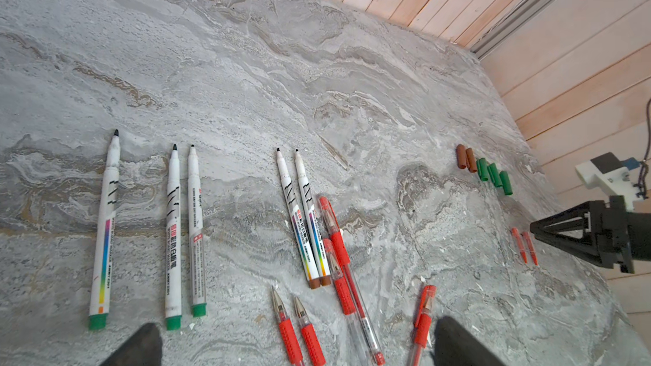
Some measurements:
**Question:** Which way, and how far, should the hand shift sideways to be centered on the slanted red pen at pixel x=422, y=314?
[a] 126 millimetres right
[b] 126 millimetres left
**Answer:** a

**Question:** How much farther forward along the gripper's pointing direction is the slanted red pen at pixel x=422, y=314 than the fingertips?
[a] 140 millimetres
[b] 88 millimetres
[c] 224 millimetres
**Answer:** a

